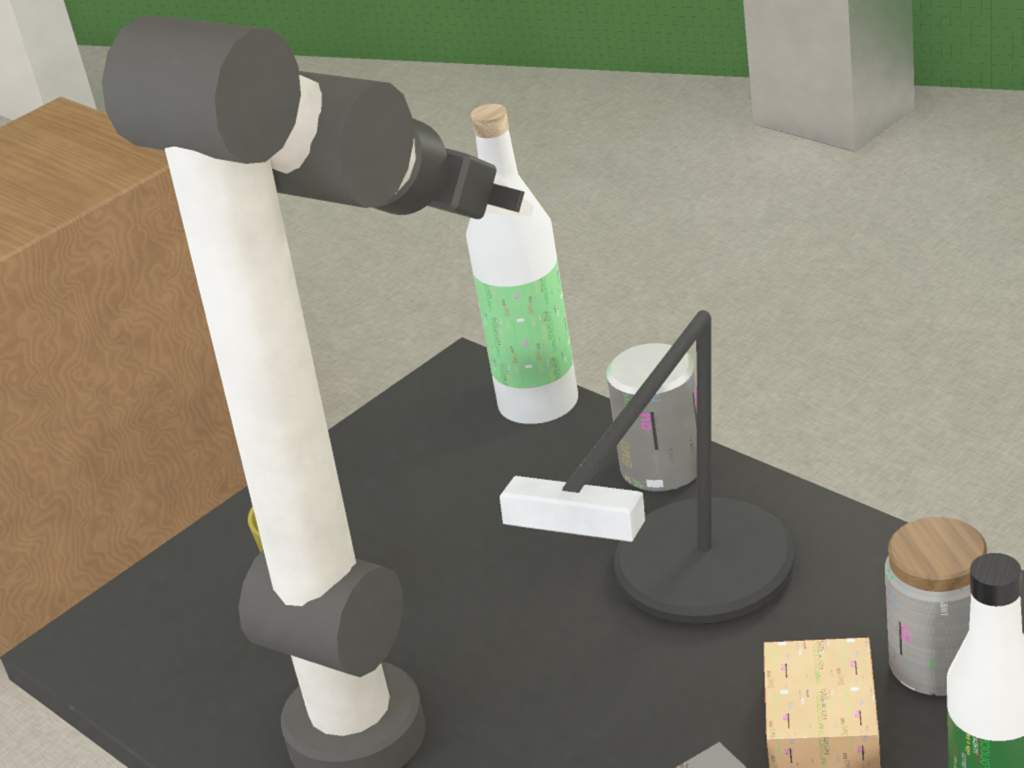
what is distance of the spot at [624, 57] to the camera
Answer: The spot at [624, 57] sits 13.5 ft from the camera.
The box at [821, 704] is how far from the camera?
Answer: The box at [821, 704] has a depth from the camera of 4.3 ft.
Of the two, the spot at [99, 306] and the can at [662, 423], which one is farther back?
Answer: Seen from the camera, of the spot at [99, 306] and the can at [662, 423] the further one is the spot at [99, 306].
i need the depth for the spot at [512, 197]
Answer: The distance from the camera to the spot at [512, 197] is 4.3 ft.
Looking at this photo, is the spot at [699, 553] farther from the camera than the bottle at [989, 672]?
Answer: Yes.
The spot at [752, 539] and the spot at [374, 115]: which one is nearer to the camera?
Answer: Checking the spot at [752, 539] against the spot at [374, 115], the one with less depth is the spot at [374, 115].
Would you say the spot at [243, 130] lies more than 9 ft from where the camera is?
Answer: No.
